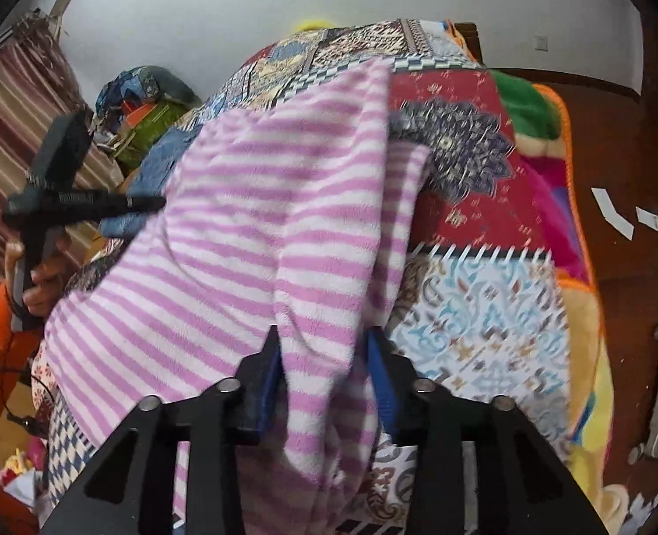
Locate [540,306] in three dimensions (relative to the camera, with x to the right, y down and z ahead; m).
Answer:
(0.117, 0.021, 0.114)

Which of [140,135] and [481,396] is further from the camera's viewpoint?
[140,135]

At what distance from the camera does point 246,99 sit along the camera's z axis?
500mm

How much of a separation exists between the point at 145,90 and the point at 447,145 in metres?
1.847

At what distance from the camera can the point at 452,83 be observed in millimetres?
210

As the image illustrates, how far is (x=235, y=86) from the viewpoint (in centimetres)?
55.2

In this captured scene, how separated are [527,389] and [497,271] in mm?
67

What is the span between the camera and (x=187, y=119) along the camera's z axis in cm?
94.5

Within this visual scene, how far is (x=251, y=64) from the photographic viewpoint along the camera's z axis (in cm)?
55.8

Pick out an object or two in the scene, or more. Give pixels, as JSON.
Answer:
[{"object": "bright plush blanket", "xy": [546, 154]}]

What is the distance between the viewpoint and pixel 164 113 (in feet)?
4.348

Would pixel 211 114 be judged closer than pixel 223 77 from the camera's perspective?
Yes

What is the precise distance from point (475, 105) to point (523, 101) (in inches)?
2.63

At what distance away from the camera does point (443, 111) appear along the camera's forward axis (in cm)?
20.0

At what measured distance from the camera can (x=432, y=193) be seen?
0.560 ft

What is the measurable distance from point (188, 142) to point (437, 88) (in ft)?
1.320

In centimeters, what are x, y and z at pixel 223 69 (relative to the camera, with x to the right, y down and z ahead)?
(-65.0, -124.4, 125.1)
